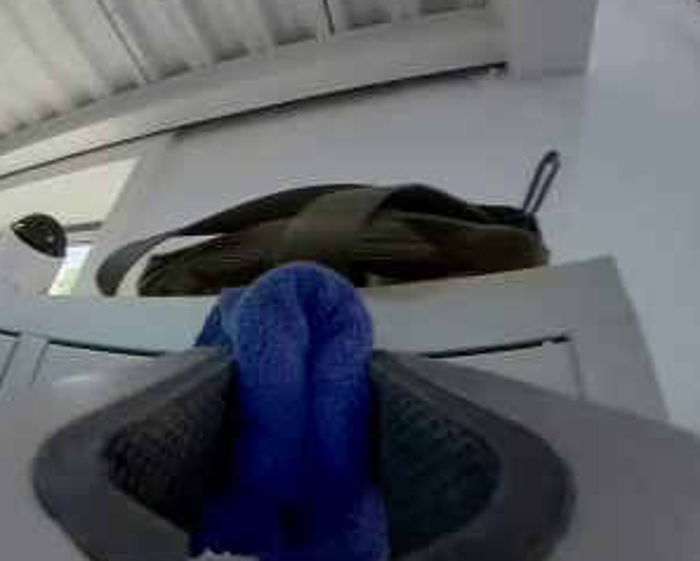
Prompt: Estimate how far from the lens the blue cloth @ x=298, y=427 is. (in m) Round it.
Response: 0.09 meters

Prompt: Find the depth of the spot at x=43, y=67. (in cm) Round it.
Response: 94 centimeters

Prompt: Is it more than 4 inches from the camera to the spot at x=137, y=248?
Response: Yes

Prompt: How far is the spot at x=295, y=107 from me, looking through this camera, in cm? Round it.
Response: 100 centimeters

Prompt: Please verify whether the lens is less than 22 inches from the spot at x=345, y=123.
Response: No

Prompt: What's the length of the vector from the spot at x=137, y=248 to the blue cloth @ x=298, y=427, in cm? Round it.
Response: 18 centimeters

